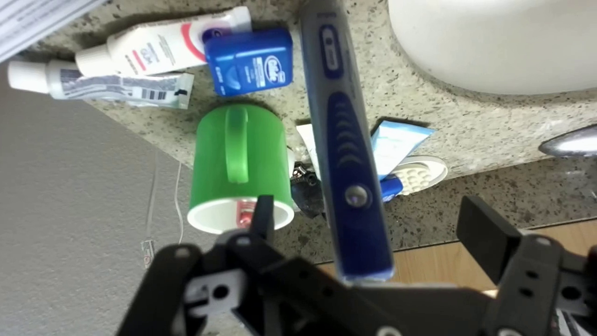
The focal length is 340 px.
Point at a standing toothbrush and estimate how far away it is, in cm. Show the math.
Location: (347, 144)
Opposite edges: (315, 146), (370, 136)
Apparent size = √((370 - 315)² + (146 - 136)²) = 56 px
Real size ≈ 2.2 cm
Depth = focal length · real size / apparent size = 340 · 2.2 / 56 = 13.4 cm
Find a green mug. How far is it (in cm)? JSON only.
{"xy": [239, 154], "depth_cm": 20.9}
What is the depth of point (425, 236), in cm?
41.3
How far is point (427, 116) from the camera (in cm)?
29.7
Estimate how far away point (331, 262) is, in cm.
44.7
